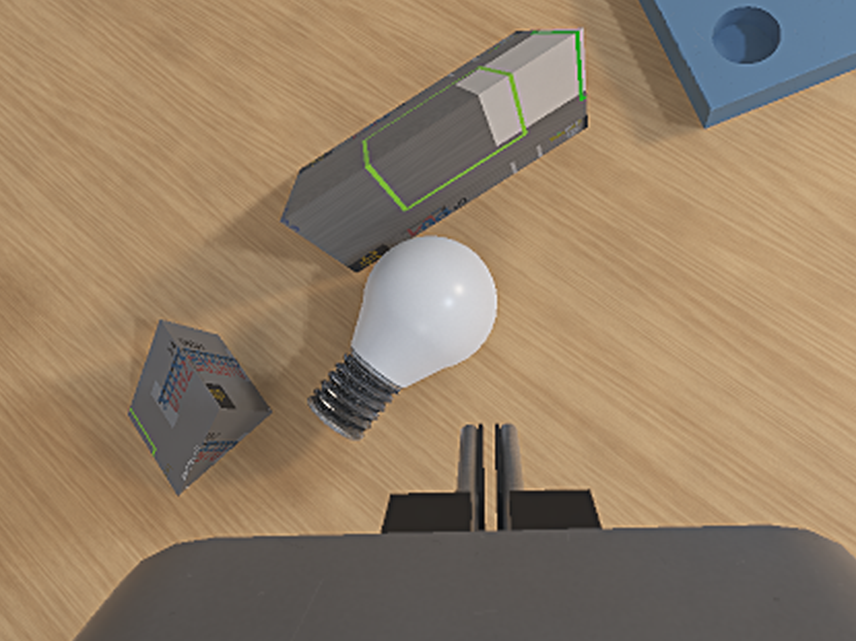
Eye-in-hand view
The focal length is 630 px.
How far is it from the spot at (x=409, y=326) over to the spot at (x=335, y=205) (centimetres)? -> 4.9
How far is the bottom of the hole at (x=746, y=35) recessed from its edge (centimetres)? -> 1.1
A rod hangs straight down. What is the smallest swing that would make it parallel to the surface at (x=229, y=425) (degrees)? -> 0
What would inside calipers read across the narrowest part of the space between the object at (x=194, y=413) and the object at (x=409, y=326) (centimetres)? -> 2.9
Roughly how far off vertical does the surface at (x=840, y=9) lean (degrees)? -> 90
